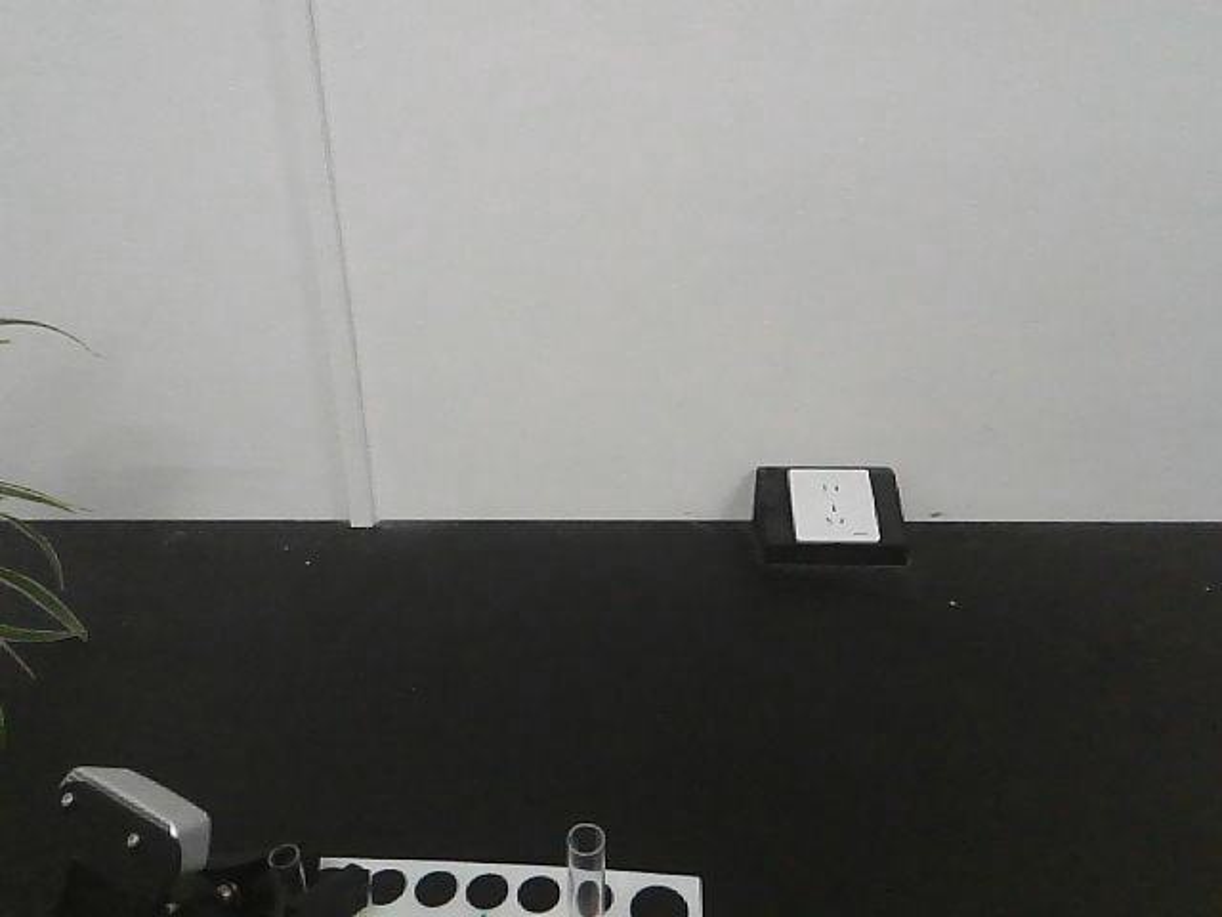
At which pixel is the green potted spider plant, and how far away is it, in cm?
(23, 623), 86.9 cm
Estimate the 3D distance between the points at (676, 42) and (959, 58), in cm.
25.8
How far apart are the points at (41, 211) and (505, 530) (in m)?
0.55
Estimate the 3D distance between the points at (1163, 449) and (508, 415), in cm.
70.2
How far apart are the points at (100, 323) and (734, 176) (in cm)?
65.8
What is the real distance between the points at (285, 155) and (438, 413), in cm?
29.2
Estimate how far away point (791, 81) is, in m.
0.86
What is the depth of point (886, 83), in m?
0.86
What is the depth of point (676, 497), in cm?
104.0
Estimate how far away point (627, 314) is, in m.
0.95
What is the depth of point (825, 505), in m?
0.97
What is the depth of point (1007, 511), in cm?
105.0
